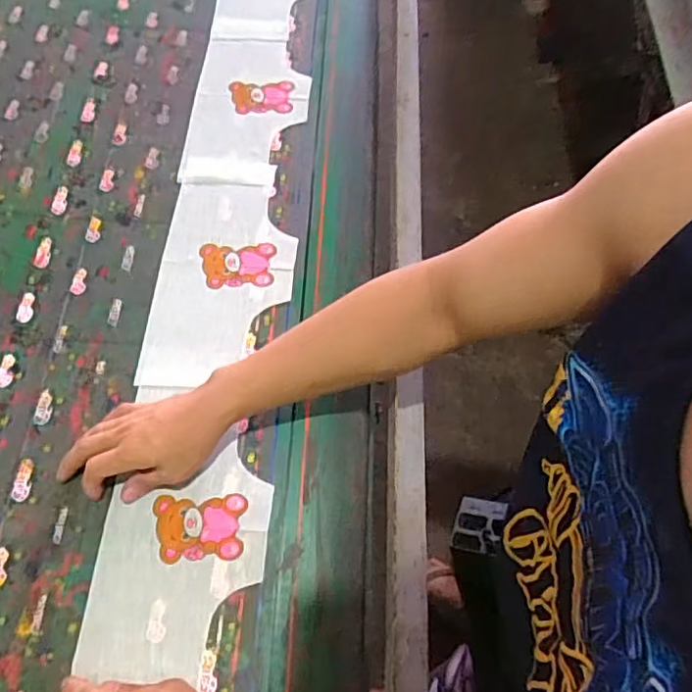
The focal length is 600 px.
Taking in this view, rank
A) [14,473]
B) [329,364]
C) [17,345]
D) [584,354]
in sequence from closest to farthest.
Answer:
[584,354], [329,364], [14,473], [17,345]

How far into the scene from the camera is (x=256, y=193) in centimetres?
73.6

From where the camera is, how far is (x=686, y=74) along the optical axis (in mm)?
898

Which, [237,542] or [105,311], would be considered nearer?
[237,542]

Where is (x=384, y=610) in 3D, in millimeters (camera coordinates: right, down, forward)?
(35, 240, 542)

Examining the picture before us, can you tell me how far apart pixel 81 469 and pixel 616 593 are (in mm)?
459

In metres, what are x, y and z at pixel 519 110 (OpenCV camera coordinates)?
(0.564, -0.764, 1.935)

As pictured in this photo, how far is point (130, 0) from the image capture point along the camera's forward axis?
87.9cm

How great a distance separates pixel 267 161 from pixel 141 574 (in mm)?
499

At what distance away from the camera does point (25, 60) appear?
0.827m

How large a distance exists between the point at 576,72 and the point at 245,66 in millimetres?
1406

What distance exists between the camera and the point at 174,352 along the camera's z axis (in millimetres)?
640

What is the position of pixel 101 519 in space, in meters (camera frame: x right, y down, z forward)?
(-0.231, 0.164, 0.565)

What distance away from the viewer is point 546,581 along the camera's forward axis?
0.481 metres

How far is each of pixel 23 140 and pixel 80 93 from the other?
10.2cm

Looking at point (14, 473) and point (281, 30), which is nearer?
point (14, 473)

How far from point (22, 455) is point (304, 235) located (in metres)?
0.383

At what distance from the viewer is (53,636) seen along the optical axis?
518mm

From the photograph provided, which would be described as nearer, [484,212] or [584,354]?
[584,354]

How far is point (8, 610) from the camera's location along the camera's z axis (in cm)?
53.0

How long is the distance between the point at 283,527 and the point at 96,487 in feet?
0.580

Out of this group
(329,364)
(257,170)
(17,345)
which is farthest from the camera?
(257,170)

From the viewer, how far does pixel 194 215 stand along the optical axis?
718 mm
